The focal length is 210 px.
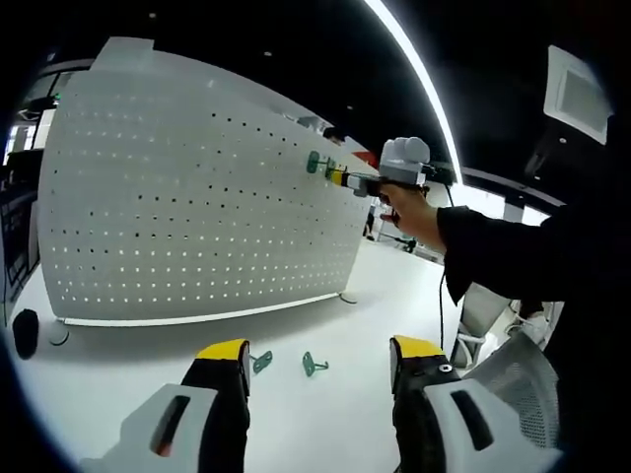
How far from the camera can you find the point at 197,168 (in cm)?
24.1

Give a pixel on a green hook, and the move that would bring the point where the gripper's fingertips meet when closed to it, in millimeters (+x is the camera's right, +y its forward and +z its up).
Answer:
(329, 168), offset (28, 287, 204)

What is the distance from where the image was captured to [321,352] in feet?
1.084

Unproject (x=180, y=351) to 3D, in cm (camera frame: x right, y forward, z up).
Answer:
(-19.9, 22.6, -15.8)

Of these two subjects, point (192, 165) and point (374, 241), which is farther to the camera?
point (374, 241)

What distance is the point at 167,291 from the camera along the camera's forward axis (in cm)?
25.6

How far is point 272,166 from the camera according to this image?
323 millimetres

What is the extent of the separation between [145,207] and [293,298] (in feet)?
1.166

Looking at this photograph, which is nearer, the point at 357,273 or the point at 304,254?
the point at 304,254

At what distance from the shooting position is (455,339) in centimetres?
44.1

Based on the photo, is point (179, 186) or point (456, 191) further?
point (456, 191)

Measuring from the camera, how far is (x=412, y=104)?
2455 mm

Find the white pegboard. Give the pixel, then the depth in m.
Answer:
[197,197], 0.256 m

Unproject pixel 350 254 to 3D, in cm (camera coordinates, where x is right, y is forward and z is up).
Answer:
(9.0, 56.8, -3.3)

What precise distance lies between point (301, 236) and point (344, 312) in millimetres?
222

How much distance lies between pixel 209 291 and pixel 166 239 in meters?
0.116

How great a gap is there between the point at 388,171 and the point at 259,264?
0.271m

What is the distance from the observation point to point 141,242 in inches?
8.33

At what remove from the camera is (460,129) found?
2.533m
